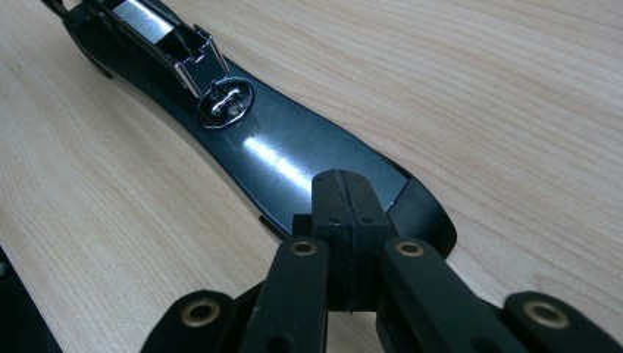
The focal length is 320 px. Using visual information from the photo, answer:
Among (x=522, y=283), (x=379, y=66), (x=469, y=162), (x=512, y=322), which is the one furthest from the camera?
(x=379, y=66)

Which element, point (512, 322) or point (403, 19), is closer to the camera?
point (512, 322)

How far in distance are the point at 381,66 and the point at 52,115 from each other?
0.182 m

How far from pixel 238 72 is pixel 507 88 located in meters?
0.122

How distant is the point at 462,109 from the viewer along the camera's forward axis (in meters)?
0.142

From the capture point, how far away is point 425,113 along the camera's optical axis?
14.4 centimetres

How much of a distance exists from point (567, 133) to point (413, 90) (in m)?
0.065

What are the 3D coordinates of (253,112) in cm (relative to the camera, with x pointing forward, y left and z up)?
(13.9, 2.5, 2.8)

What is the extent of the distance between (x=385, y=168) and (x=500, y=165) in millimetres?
60

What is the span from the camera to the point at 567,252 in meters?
0.112

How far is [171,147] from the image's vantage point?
6.14 inches

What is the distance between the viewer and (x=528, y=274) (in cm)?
11.1

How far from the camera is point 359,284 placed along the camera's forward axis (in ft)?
0.251

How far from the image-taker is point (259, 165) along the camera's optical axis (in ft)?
0.421

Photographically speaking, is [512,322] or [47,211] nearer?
[512,322]

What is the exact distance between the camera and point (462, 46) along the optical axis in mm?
157

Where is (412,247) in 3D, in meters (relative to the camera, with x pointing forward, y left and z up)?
(0.071, -0.022, -0.016)

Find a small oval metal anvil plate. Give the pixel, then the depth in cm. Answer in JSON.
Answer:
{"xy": [227, 105], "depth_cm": 13.9}
